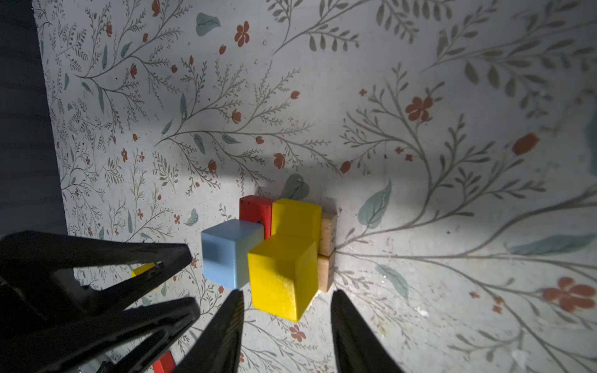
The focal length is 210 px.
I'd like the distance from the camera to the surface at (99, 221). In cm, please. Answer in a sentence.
The estimated depth of the surface at (99, 221) from the camera is 35.8 centimetres.
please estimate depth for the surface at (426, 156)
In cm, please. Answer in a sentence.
The range from the camera to the surface at (426, 156) is 11.8 centimetres.
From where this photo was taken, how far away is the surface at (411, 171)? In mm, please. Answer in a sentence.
From the lens, the surface at (411, 171) is about 123 millimetres away.
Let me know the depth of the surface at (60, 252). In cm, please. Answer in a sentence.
The surface at (60, 252) is at a depth of 10.2 centimetres.
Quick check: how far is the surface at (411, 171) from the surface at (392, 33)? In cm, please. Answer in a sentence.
The Euclidean distance from the surface at (411, 171) to the surface at (392, 33) measures 7.5 centimetres.
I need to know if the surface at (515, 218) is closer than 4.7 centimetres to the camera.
No
